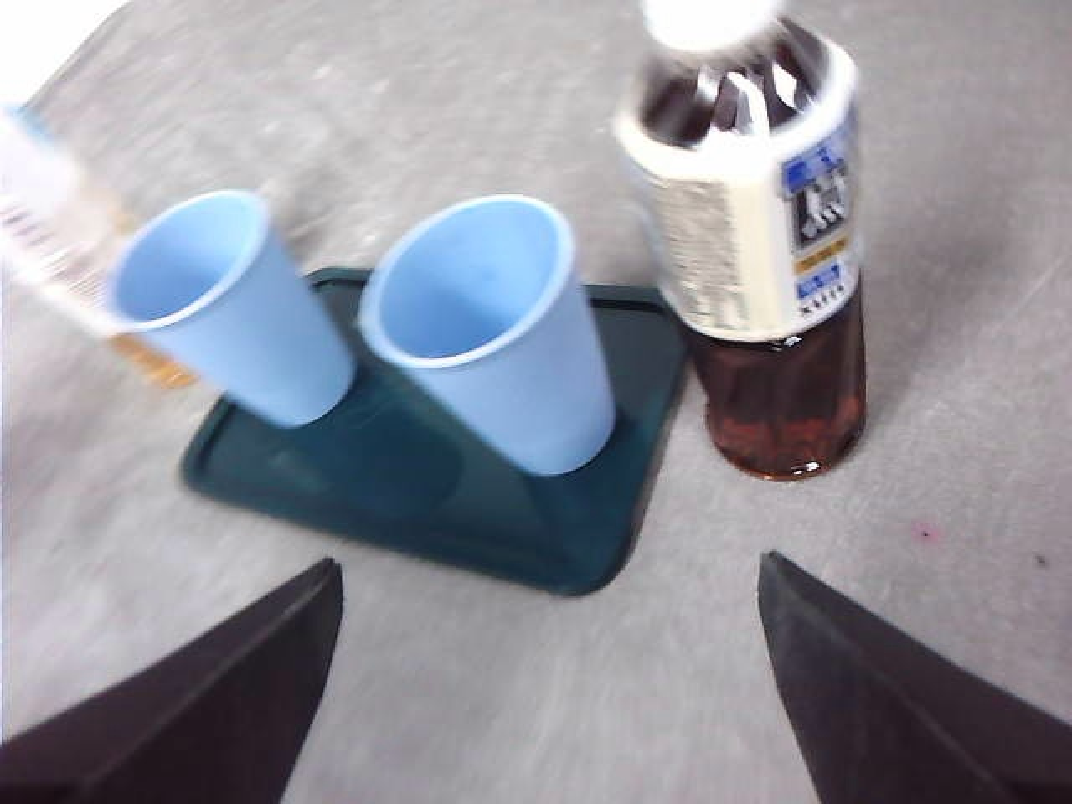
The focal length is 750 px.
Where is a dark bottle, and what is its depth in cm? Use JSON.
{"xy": [754, 235], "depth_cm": 21.0}
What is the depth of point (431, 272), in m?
0.313
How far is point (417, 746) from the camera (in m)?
0.303
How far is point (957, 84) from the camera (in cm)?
39.8
